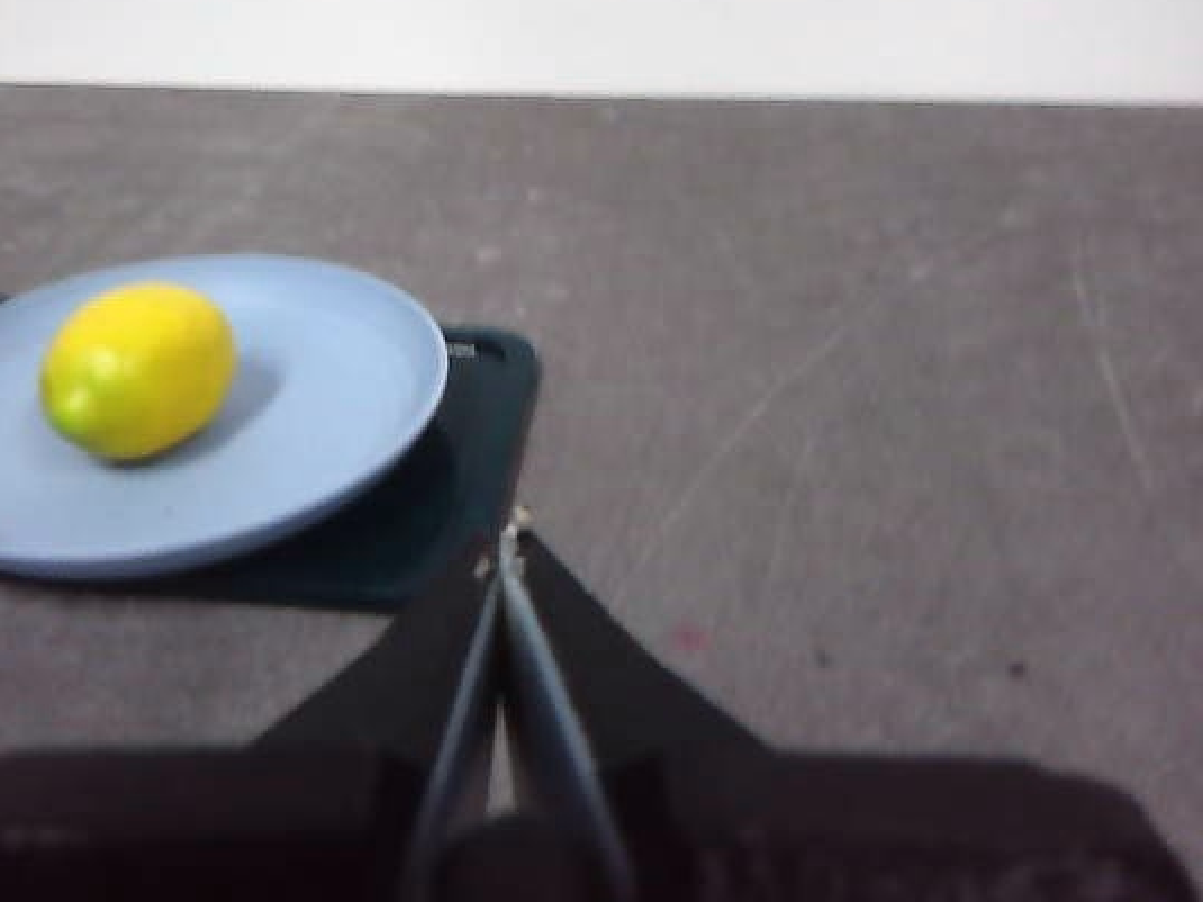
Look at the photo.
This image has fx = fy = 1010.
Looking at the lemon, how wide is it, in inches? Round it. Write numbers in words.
three inches
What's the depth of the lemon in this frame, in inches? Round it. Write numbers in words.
thirteen inches
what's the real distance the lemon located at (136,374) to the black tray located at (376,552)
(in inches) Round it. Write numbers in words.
four inches
